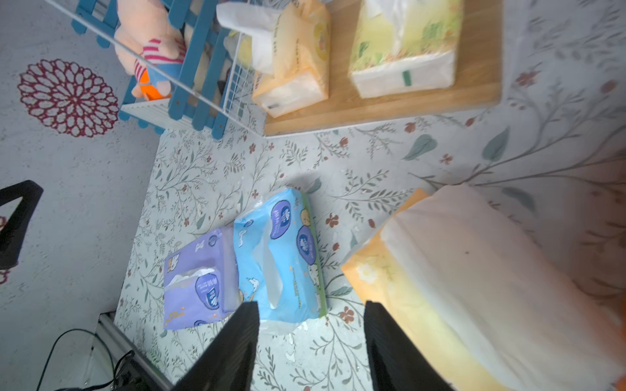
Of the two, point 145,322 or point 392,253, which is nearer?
point 392,253

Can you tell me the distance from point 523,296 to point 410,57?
18.2 centimetres

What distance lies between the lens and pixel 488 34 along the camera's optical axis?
205mm

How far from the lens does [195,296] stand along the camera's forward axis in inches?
11.41

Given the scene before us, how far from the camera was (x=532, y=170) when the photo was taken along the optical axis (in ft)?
0.585

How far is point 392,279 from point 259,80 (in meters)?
0.277

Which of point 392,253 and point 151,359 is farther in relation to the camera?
point 151,359

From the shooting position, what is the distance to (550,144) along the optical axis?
0.577 ft

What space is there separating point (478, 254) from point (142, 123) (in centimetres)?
71.5

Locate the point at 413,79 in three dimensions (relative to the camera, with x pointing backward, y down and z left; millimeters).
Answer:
(-210, -100, -100)

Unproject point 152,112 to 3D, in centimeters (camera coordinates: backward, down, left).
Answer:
(-44.9, -15.1, 32.4)

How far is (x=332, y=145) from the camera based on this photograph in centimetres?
29.1

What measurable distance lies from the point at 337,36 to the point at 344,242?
0.266 m

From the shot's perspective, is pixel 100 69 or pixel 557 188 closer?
pixel 557 188

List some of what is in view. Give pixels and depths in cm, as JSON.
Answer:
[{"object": "light blue box", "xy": [281, 257], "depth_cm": 23.9}, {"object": "yellow-orange box", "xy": [440, 270], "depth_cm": 14.6}]

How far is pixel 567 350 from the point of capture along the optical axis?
0.371 ft

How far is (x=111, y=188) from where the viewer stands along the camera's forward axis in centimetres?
60.6

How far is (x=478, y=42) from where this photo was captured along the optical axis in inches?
8.21
